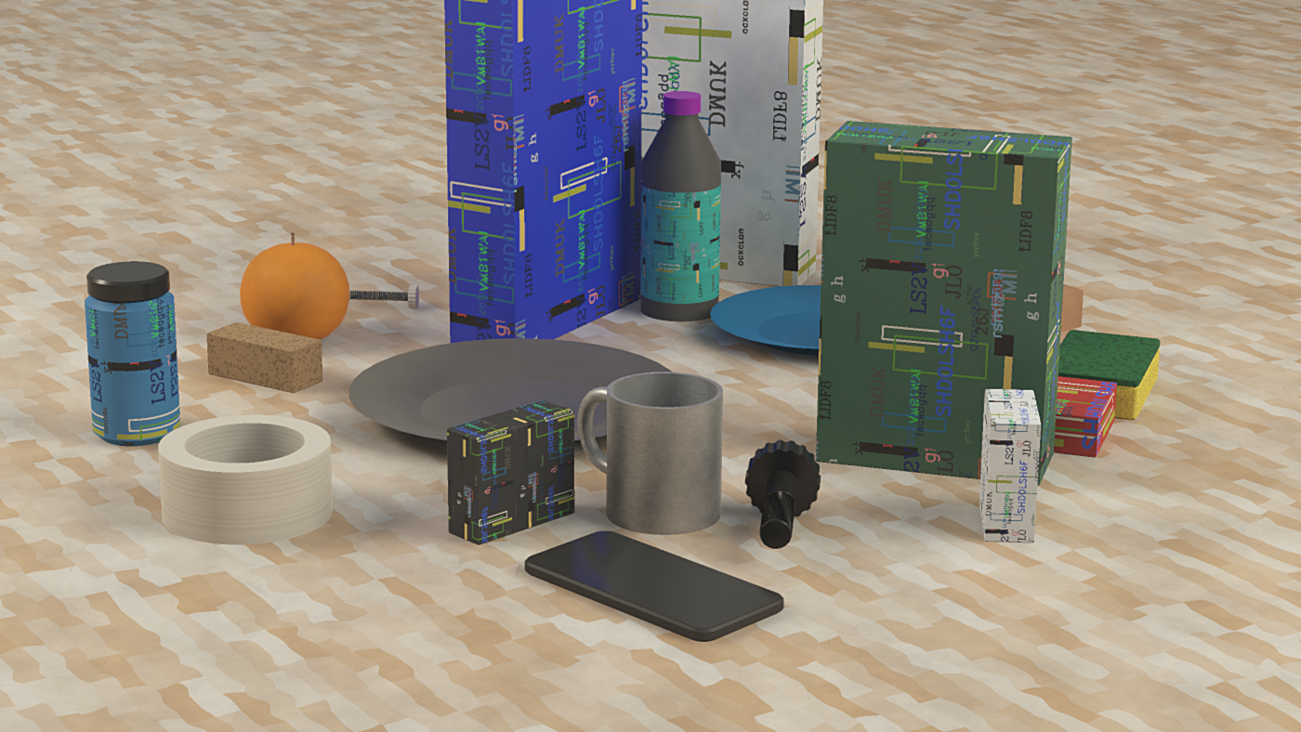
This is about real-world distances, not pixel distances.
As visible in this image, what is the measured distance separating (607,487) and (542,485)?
0.144 feet

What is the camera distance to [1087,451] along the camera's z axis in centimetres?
177.2

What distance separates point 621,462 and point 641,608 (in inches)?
5.96

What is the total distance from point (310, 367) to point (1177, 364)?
655mm

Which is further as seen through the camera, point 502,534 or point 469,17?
point 469,17

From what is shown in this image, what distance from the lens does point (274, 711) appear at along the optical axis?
4.546 feet

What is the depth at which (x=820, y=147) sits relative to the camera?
265.2 cm

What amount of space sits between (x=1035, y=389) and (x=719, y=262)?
525 millimetres

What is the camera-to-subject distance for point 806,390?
6.252 feet

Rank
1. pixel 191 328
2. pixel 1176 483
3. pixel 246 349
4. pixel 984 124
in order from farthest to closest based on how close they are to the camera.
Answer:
pixel 984 124, pixel 191 328, pixel 246 349, pixel 1176 483

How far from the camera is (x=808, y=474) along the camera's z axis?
164.7cm

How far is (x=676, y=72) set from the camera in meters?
2.14

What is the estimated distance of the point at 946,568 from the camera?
1.58m

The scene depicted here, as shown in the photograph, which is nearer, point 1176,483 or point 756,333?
point 1176,483

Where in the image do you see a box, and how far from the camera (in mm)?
(1009,465), 1607 mm

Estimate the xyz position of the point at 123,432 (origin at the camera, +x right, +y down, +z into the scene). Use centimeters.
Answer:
(-36.1, 4.5, 177.0)

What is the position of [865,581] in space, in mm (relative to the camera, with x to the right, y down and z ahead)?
(130, 130, 1561)

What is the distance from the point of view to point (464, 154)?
1950 millimetres
